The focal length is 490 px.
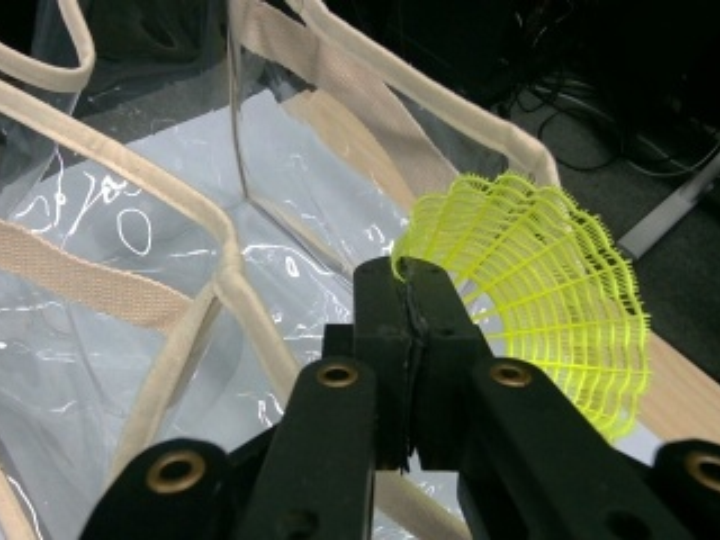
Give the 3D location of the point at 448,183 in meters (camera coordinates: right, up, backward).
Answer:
(0.037, 0.036, -0.202)

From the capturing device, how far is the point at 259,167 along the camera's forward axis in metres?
0.42

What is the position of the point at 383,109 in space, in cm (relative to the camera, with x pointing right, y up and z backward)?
(1.1, 7.7, -23.4)

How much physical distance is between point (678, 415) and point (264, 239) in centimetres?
33.4

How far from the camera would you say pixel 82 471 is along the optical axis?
0.874 ft

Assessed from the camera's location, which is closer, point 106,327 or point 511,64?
point 106,327

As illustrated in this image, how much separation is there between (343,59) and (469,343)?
7.53 inches

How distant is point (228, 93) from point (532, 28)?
1583mm

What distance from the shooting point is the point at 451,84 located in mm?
1577

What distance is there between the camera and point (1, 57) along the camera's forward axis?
0.18m

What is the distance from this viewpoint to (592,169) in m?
1.49

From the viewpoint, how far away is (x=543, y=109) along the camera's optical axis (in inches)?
63.98

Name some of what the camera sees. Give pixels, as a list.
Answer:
- yellow mesh shuttlecock [541, 293]

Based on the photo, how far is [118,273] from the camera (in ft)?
0.56

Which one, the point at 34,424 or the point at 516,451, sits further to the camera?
the point at 34,424

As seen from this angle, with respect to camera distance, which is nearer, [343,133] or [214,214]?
[214,214]

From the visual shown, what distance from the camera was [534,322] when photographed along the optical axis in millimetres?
151

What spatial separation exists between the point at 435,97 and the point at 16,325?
290mm
